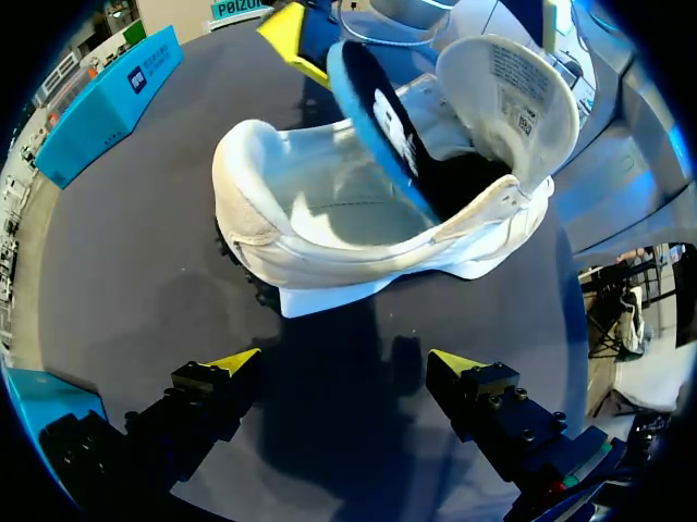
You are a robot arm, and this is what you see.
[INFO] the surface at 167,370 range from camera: 14.0 centimeters
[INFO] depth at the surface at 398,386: 15.5 centimeters
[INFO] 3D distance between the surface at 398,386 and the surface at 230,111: 35.7 centimeters
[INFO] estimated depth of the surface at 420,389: 15.5 centimeters
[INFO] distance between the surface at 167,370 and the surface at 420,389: 21.5 centimeters
